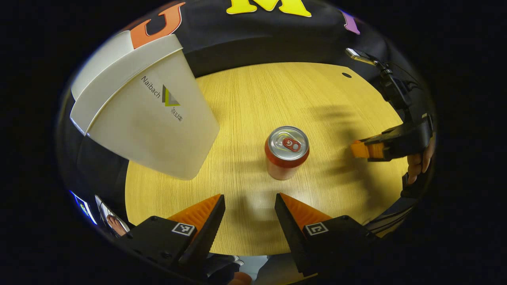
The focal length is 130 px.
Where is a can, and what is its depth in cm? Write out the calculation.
Pixel: (286, 145)
Opposite edges: (266, 155), (309, 149)
Span in the image = √((309 − 266)² + (155 − 149)²) = 43 px
True span ≈ 5.3 cm
Depth = focal length × true span ÷ span in the image = 130 × 5.3 ÷ 43 = 16.0 cm
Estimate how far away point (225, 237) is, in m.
0.185
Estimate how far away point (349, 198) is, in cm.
18.4
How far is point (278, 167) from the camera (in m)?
0.155
